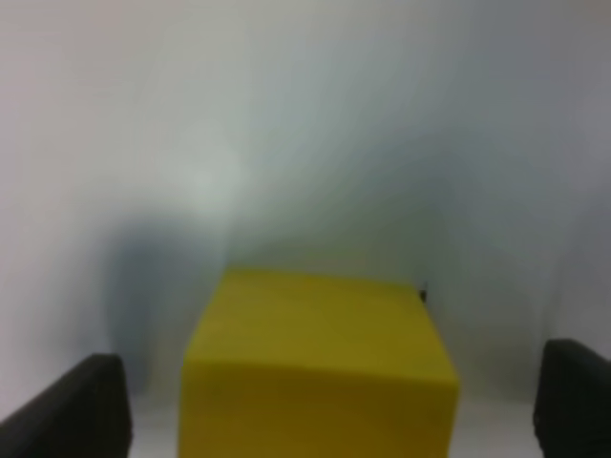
What depth would a depth sensor at the camera report for the plain yellow cube at pixel (x=314, y=372), in cm?
Estimated at 8.8 cm.
Does point (x=174, y=134) sit beyond the 5.9 cm mark from the camera? Reply YES or NO.
YES.
depth of point (x=131, y=406)
Measure in cm.
Depth: 13.2 cm.
Please compute the straight-line distance between the plain yellow cube at pixel (x=314, y=372) and point (x=131, y=406). Measure in cm.
They're about 6.3 cm apart.
Guess how far point (x=511, y=318) is from the lens. Measure in cm.
Approximately 12.1 cm.
Estimate the camera's range to point (x=117, y=291). Measure in cm.
Roughly 12.4 cm from the viewpoint.
Please give distance of point (x=476, y=385) from point (x=511, y=318). Measure in cm.
roughly 1.7 cm
Tell me how far into the scene point (x=476, y=385) sits, measured from the camera. Measure in cm.
It's 12.6 cm away.
